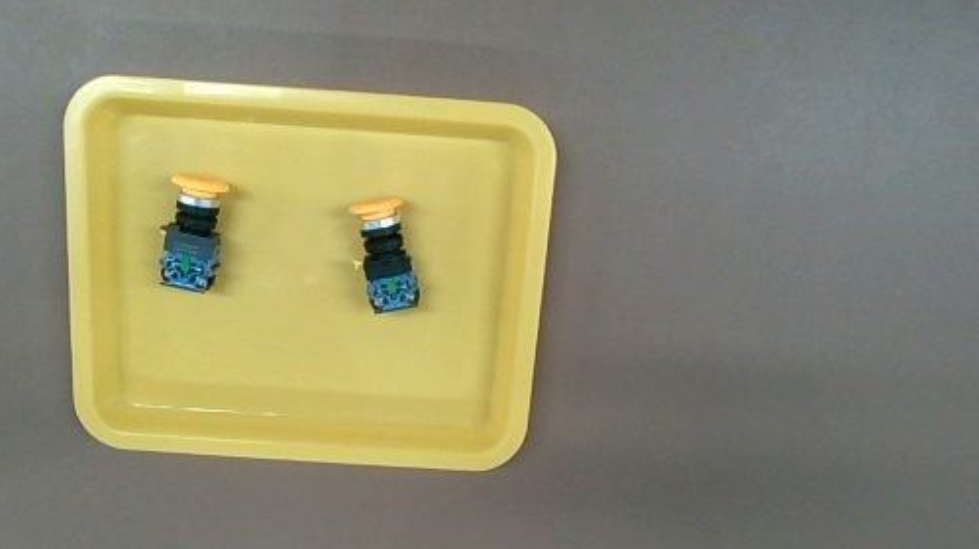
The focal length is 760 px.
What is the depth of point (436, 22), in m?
0.522
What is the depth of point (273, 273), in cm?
56.0
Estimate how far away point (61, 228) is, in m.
0.553
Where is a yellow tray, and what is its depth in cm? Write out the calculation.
Position in the image: (277, 365)
Endpoints: (69, 258), (541, 291)
Size in pixels = sqrt((541 - 69)^2 + (291 - 258)^2) = 473 px
Actual size: about 33.3 cm
Distance = focal length * actual size / size in pixels = 760 * 33.3 / 473 = 53.5 cm
